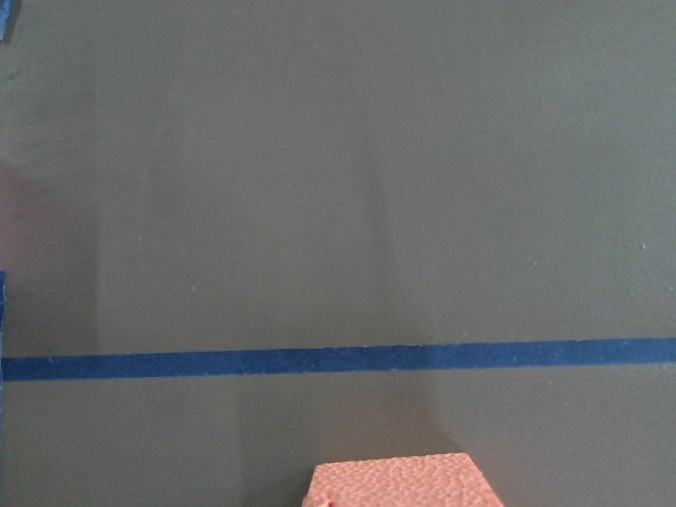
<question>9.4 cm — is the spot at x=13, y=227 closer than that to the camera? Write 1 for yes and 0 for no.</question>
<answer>0</answer>
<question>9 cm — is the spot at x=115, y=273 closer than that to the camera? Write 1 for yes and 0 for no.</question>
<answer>0</answer>
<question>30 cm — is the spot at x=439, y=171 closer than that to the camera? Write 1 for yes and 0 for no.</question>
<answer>1</answer>
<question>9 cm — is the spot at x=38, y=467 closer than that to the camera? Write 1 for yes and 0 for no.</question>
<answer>0</answer>
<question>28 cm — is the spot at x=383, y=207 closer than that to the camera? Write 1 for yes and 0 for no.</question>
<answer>1</answer>
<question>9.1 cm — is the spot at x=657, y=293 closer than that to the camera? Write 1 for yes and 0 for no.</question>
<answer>0</answer>
